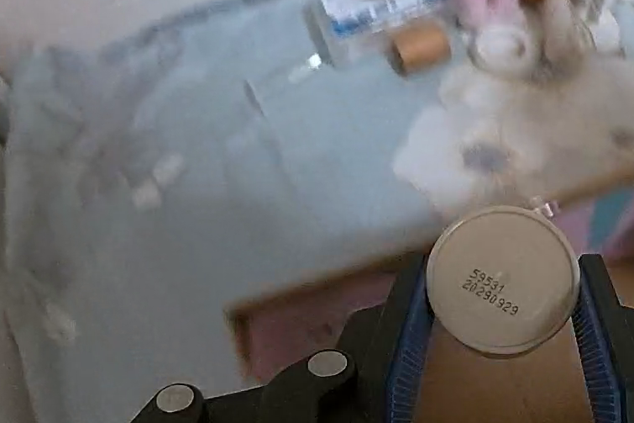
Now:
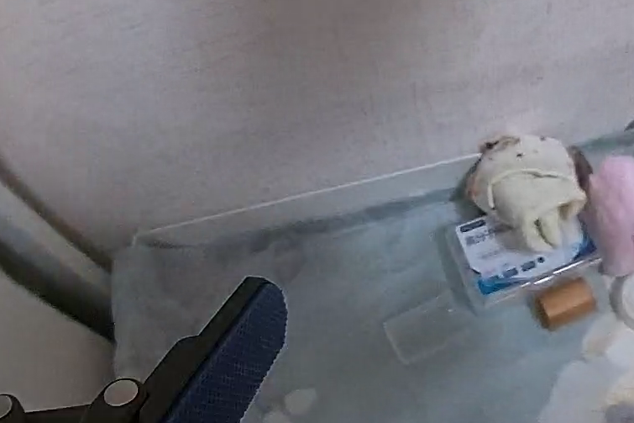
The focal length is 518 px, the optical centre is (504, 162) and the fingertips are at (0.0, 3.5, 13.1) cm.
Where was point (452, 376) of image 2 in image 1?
[308, 124]
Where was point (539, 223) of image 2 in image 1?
out of view
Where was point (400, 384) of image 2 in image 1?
[259, 138]
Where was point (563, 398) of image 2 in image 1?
[420, 142]
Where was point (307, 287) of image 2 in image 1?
[184, 67]
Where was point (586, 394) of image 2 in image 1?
[444, 138]
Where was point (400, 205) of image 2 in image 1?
out of view
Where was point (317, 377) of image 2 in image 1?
[184, 145]
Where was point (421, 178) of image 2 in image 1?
out of view
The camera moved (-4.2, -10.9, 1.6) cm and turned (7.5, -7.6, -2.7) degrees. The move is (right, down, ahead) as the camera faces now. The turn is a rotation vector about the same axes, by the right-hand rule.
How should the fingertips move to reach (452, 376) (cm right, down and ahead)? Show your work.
In image 1: (308, 124)
Lens distortion: too large to triangulate
Depth by eye ≈ 26.2 cm
Right of the camera ≈ -2.8 cm
Down from the camera ≈ 11.5 cm
Offset = (right, down, depth) - fingertips = (-2.8, 11.5, 26.2) - (0.0, 3.5, 13.1) = (-2.8, 8.0, 13.1) cm
Between the fingers? no
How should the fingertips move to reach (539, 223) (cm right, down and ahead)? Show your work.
In image 1: out of view, so can't triangulate
Depth by eye ≈ 31.6 cm
Right of the camera = (x - centre x) * depth / focal length = (539 - 504) * 31.6 / 518 = 2.1 cm
Down from the camera = (y - centre y) * depth / focal length = (223 - 162) * 31.6 / 518 = 3.7 cm
Offset = (right, down, depth) - fingertips = (2.1, 3.7, 31.6) - (0.0, 3.5, 13.1) = (2.1, 0.2, 18.5) cm
Between the fingers? no
